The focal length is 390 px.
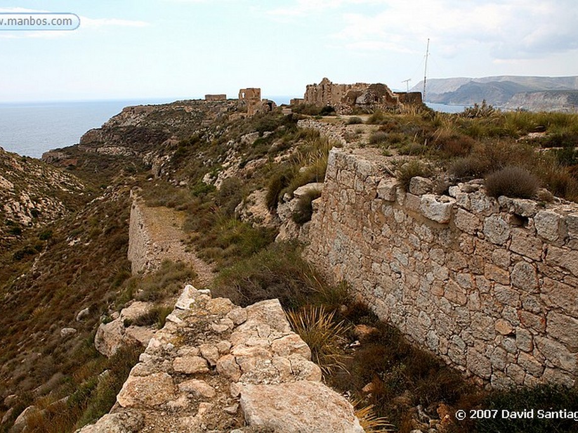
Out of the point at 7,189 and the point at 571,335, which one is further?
the point at 7,189

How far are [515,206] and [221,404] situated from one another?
3.22m

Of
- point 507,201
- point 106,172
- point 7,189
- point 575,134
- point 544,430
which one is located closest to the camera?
point 544,430

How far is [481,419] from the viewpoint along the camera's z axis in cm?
364

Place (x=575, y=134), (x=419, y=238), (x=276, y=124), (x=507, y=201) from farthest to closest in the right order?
(x=276, y=124)
(x=575, y=134)
(x=419, y=238)
(x=507, y=201)

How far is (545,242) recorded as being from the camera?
3.49 metres

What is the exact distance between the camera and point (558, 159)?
542 centimetres

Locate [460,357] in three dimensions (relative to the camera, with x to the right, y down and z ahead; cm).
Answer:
(191, 158, 437)

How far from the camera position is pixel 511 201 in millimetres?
3759

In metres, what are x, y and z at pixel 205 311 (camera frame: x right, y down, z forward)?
(-0.99, 1.13, 4.58)

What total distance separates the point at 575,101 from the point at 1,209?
113 ft

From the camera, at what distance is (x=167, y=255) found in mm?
11848

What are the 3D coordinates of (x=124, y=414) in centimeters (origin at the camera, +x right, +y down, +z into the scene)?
(-131, 157, 302)

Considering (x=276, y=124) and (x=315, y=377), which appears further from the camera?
(x=276, y=124)

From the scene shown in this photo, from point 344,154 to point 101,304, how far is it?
946 cm

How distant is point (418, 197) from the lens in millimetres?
4870

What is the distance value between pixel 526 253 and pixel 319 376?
222 cm

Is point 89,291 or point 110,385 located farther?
point 89,291

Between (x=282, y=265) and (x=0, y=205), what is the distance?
30.6 metres

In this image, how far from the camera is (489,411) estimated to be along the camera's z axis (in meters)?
3.68

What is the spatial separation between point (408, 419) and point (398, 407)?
0.60 ft

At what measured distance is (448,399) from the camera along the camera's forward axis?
409cm

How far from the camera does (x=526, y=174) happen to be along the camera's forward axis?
3.90m
